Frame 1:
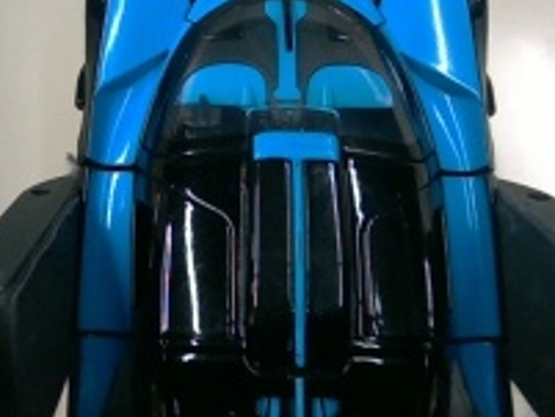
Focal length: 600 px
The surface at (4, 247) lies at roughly 6.5 cm from the camera.
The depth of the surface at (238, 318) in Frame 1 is 7.3 cm.
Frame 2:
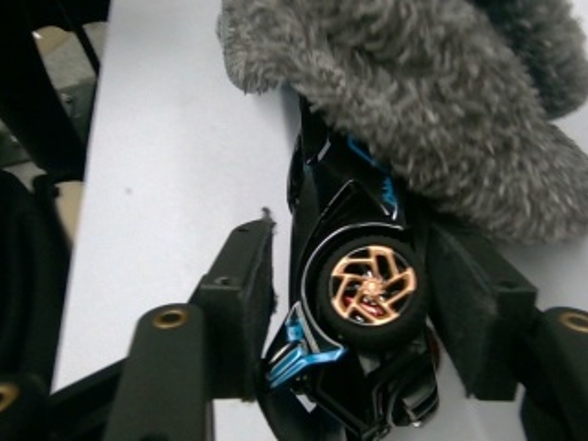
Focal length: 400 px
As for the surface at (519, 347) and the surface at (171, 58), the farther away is the surface at (171, 58).
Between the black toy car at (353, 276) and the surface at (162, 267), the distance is 11.3 cm.
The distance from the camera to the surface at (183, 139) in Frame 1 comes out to 7.7 cm.
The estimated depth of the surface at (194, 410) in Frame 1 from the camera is 7.2 cm.
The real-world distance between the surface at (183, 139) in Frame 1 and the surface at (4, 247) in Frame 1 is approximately 2.6 cm.
